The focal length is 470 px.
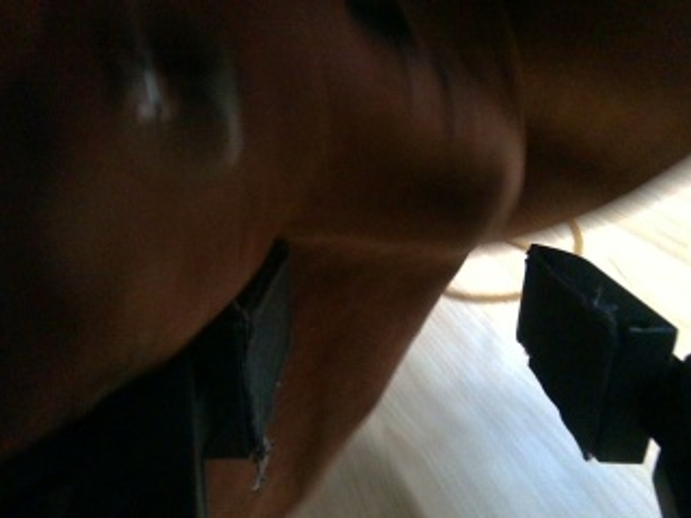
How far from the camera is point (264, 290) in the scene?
82 millimetres

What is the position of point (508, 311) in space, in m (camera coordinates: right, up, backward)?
(0.123, -0.040, -0.349)

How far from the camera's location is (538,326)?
0.090 meters

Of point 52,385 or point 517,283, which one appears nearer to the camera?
point 52,385

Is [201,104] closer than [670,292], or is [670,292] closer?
[201,104]

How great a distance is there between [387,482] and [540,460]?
3.45 inches

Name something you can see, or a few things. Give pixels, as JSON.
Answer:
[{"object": "brown brim", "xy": [335, 195]}]

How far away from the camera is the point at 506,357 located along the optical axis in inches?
12.51

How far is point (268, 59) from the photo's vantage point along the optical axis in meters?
0.081

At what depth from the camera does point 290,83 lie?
8.3cm

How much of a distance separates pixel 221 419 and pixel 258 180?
3.8 centimetres

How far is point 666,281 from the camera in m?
0.344

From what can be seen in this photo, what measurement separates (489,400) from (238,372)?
0.848 feet

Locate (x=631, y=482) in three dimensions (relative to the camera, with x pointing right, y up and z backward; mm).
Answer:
(153, -119, -244)

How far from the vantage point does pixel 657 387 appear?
70 millimetres

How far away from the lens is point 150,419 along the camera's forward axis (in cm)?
6.1

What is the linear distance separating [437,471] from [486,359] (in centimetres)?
8.7

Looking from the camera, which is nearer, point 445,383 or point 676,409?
point 676,409
